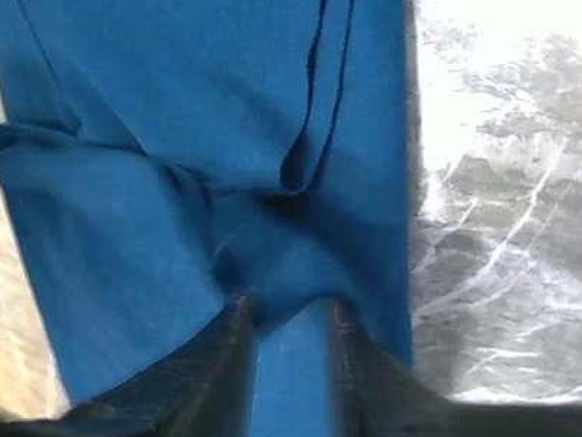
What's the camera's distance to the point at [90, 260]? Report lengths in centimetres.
roughly 27.9 cm
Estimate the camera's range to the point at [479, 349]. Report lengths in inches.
roughly 7.1 in
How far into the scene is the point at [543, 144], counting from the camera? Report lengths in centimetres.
roughly 14.7 cm
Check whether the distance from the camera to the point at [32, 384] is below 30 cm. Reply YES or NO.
NO
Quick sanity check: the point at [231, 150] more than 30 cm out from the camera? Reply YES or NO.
NO
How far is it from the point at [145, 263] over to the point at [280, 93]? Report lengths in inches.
roughly 4.2 in
